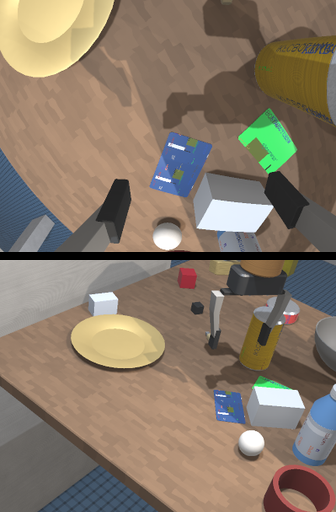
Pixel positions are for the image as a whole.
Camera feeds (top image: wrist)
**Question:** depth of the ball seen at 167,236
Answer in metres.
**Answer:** Maybe 0.235 metres.

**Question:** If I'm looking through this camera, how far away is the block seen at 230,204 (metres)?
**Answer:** Close to 0.190 metres.

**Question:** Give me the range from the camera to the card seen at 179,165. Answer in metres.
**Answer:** The depth is 0.233 metres.

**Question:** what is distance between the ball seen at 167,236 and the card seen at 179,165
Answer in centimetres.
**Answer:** Roughly 10.6 centimetres.

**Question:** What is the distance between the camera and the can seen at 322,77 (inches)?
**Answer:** 3.4 inches from the camera.

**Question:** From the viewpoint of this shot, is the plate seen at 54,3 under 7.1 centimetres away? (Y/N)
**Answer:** N

